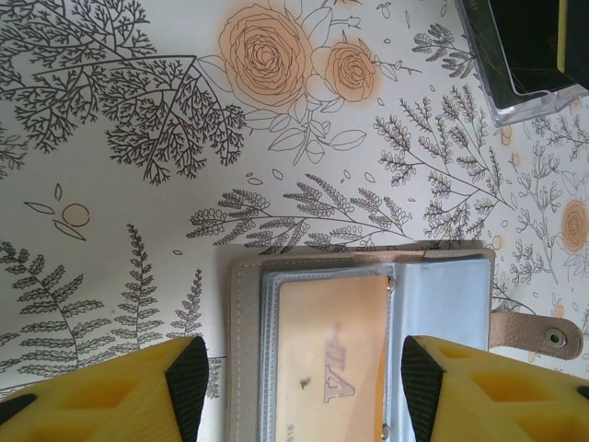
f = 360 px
- How far should you strafe to line up with the beige card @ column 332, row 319 in cm?
- 1.2 centimeters to the right
- How much farther forward along the tool axis is the beige card than the fingertips in cm?
- 4.5 centimeters
